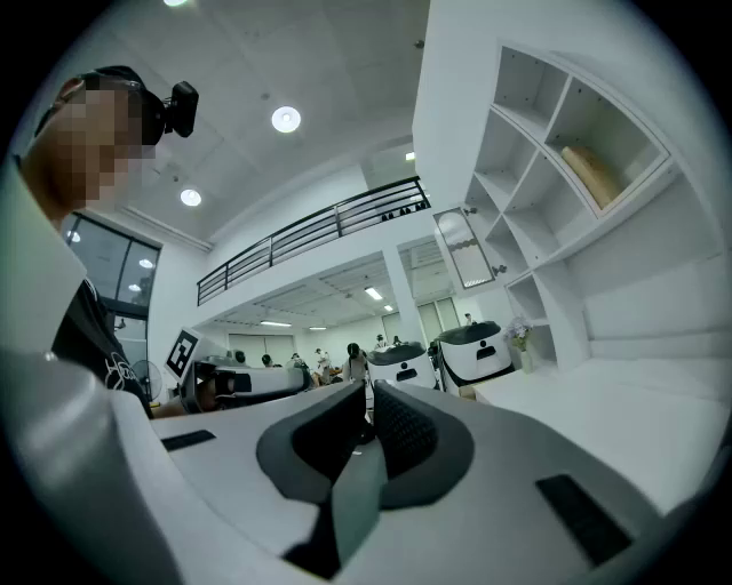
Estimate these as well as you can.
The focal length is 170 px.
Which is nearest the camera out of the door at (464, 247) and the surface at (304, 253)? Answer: The closer one is the door at (464, 247).
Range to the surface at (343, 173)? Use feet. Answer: Looks like 11.9 feet.
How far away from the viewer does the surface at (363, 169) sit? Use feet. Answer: Around 12.3 feet.
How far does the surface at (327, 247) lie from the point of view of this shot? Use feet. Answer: It's about 9.2 feet away.
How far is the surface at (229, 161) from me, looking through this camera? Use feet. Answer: About 8.9 feet.
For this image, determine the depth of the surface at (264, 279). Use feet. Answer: Maybe 10.3 feet.
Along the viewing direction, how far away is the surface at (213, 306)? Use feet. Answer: 11.7 feet or so.
